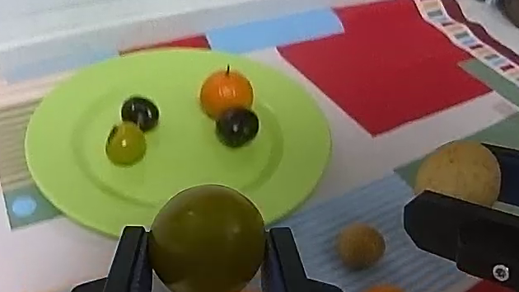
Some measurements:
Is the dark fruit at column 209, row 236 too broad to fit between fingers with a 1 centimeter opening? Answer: Yes
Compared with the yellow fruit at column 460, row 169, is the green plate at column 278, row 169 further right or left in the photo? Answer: Left
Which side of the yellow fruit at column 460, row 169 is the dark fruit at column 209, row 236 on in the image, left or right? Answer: Left
